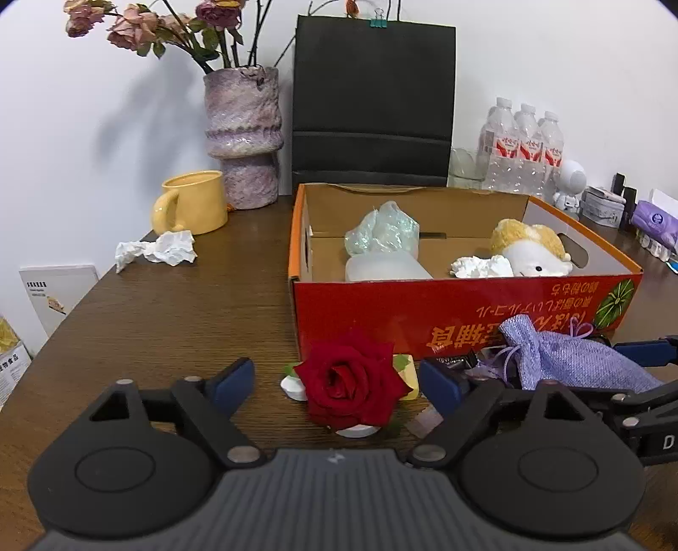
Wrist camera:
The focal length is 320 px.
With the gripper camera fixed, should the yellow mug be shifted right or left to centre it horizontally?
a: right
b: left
a
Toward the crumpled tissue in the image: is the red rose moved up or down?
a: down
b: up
b
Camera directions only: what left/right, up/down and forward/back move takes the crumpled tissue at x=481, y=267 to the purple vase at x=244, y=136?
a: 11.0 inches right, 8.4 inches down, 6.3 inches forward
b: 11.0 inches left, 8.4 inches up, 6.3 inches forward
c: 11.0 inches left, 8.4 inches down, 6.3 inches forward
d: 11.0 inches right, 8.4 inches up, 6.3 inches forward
b
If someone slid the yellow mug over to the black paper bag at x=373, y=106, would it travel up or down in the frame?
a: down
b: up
b
